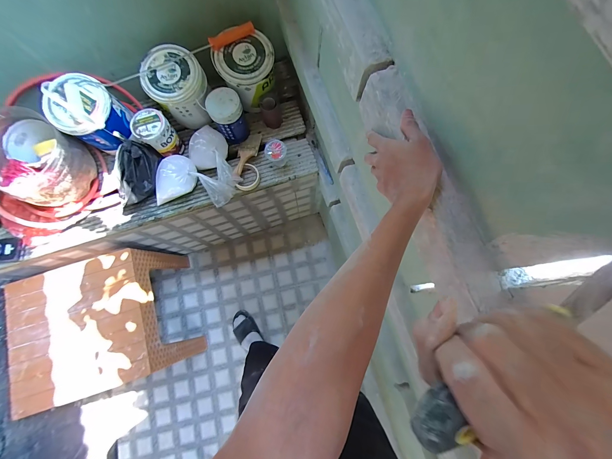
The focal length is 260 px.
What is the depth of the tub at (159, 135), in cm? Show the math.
Edges: (138, 111), (170, 155)
Physical size ≈ 18.8 cm
Size in the image = √((170 − 138)² + (155 − 111)²) = 54 px
Distance from the camera = focal length × physical size ÷ size in the image = 260 × 18.8 ÷ 54 = 90.5 cm
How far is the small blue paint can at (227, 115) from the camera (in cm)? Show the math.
Edges: (213, 89), (244, 141)
Physical size ≈ 20.7 cm
Size in the image = √((244 − 213)² + (141 − 89)²) = 61 px
Distance from the camera = focal length × physical size ÷ size in the image = 260 × 20.7 ÷ 61 = 88.2 cm
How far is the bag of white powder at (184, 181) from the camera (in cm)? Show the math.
Edges: (155, 187), (234, 189)
Physical size ≈ 26.6 cm
Size in the image = √((234 − 155)² + (189 − 187)²) = 79 px
Distance from the camera = focal length × physical size ÷ size in the image = 260 × 26.6 ÷ 79 = 87.5 cm
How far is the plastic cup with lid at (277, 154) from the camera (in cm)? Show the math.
Edges: (275, 139), (275, 166)
Physical size ≈ 9.7 cm
Size in the image = 166 − 139 = 27 px
Distance from the camera = focal length × physical size ÷ size in the image = 260 × 9.7 ÷ 27 = 93.4 cm
